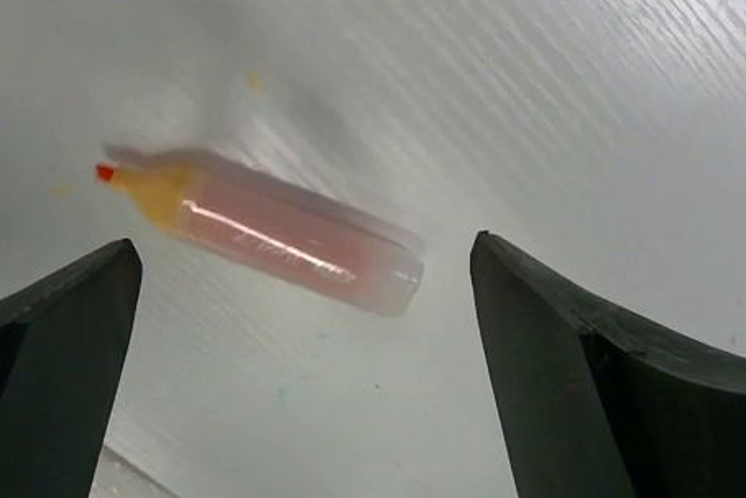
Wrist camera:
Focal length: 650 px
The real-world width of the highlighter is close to 0.029 m.
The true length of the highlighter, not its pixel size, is 0.101 m.
